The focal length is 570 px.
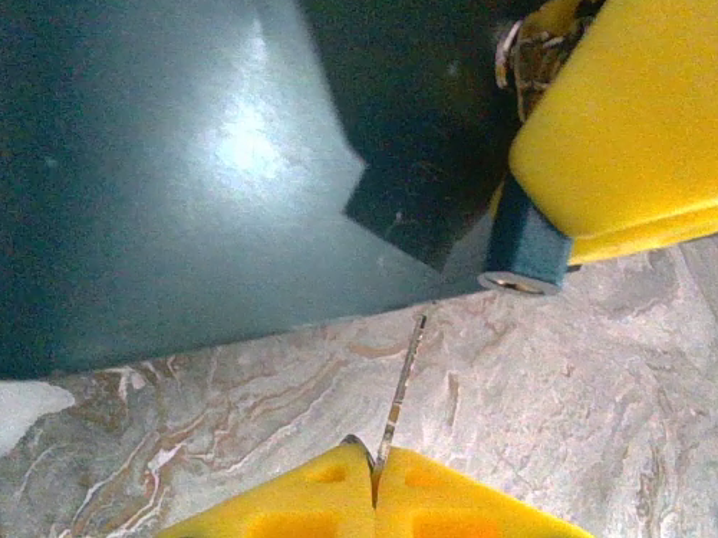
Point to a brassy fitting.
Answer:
(546, 27)

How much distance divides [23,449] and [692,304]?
454 mm

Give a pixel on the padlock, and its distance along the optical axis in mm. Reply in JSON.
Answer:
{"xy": [526, 240], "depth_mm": 82}

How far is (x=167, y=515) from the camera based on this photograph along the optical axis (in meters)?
0.140

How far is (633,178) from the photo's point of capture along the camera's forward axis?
0.071 m

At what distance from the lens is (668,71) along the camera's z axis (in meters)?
0.063

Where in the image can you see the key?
(399, 392)

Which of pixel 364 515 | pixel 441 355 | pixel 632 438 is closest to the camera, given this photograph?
pixel 364 515

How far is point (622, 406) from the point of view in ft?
0.965

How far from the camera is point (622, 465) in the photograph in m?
0.266

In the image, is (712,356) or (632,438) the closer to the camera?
(632,438)

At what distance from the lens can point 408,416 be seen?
204mm

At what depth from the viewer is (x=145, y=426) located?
14.8 cm

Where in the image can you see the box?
(158, 142)

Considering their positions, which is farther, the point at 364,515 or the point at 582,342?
the point at 582,342

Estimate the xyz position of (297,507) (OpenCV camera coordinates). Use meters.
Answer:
(-0.008, 0.030, 0.071)

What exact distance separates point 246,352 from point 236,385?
0.012 metres

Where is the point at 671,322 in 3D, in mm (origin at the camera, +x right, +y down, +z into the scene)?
(220, 37, 391)

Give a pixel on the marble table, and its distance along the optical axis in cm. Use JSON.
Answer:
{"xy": [187, 415], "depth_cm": 15.6}

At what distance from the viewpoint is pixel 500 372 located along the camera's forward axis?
0.813 ft

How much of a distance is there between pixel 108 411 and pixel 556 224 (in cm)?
12.0

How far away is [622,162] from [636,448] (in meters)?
0.258
